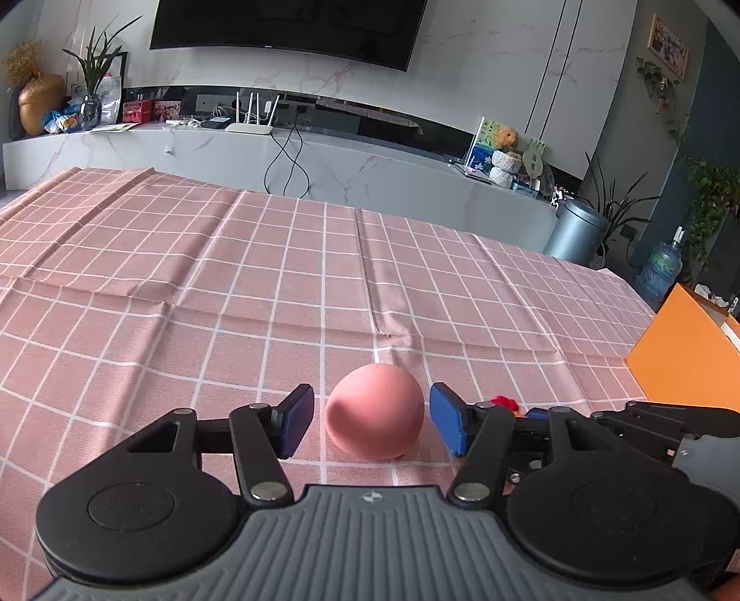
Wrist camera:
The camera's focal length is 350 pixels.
* **3D distance between the grey marble ledge seen at (370,170) and the pink foam ball seen at (374,411):** 132 cm
* **distance between the pink checked cloth seen at (231,287) and point (131,82):** 175 cm
* **the pink foam ball seen at (374,411) distance from lens:** 16 cm
